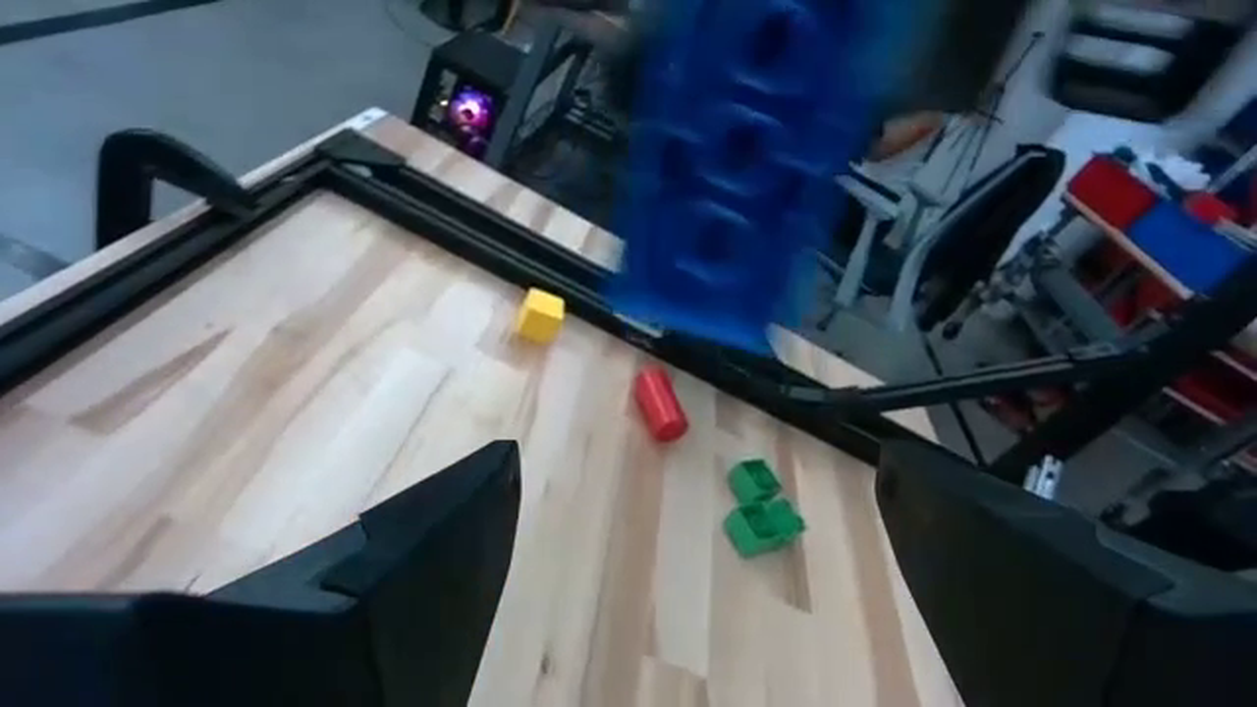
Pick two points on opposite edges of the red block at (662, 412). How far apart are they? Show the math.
Physical size ~ 6.5 cm
Endpoints: (643, 370), (674, 438)
Size in pixels = sqrt((674 - 643)**2 + (438 - 370)**2) = 75 px
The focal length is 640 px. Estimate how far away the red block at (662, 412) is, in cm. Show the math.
Distance = focal length * physical size / size in pixels = 640 * 6.5 / 75 = 55.5 cm
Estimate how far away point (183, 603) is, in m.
0.036
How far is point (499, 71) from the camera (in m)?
1.860
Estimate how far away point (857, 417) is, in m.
0.678
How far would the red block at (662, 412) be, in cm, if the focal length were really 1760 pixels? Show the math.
Distance = focal length * physical size / size in pixels = 1760 * 6.5 / 75 = 152.5 cm
